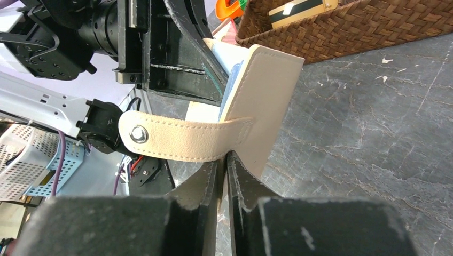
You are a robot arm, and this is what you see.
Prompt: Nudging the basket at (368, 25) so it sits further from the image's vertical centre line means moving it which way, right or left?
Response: right

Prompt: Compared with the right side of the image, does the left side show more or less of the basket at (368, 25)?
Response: less

